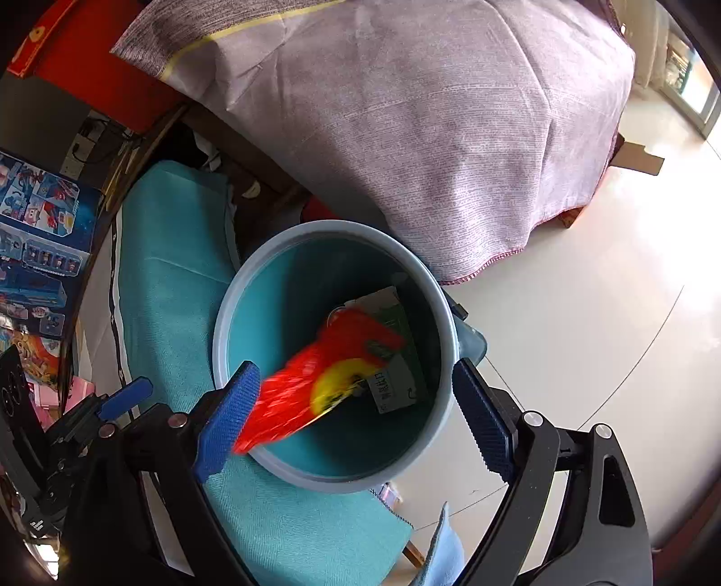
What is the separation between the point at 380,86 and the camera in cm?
18.6

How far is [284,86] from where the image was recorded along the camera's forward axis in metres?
0.239

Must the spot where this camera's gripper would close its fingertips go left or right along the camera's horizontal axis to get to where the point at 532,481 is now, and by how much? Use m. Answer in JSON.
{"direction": "right", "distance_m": 0.042}

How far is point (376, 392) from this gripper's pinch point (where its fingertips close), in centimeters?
26.3

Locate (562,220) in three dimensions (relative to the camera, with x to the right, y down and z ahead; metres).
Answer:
(0.490, -0.167, 0.513)

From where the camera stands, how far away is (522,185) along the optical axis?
0.184 m

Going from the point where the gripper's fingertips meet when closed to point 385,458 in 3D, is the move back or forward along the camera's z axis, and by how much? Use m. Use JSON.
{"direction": "forward", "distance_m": 0.065}

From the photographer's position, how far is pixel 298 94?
0.745 feet

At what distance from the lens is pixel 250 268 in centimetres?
26.0

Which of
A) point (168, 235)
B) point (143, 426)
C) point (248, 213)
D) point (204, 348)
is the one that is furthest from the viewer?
point (248, 213)

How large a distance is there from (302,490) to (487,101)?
39.7cm

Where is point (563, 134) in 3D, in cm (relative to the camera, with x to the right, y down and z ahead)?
(18.4, -13.8, 16.5)

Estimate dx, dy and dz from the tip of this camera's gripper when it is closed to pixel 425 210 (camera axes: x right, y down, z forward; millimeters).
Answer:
(49, -95, 63)

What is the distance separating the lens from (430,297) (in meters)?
0.187

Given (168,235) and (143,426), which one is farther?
(168,235)

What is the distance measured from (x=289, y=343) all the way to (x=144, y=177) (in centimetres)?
40.2

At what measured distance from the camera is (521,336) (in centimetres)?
51.9

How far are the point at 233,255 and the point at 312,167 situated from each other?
286 millimetres

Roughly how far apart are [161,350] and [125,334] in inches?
4.45

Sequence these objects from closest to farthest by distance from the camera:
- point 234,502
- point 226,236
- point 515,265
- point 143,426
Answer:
point 143,426, point 234,502, point 226,236, point 515,265

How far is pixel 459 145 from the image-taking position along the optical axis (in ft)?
0.558

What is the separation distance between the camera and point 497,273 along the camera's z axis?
1.851 feet

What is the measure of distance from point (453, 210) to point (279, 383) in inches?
8.65

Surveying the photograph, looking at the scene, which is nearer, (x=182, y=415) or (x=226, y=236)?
(x=182, y=415)

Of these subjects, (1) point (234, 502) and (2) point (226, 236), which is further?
(2) point (226, 236)

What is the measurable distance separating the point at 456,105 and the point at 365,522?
412 millimetres

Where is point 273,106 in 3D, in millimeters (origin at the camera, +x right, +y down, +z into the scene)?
(-93, -207, 252)
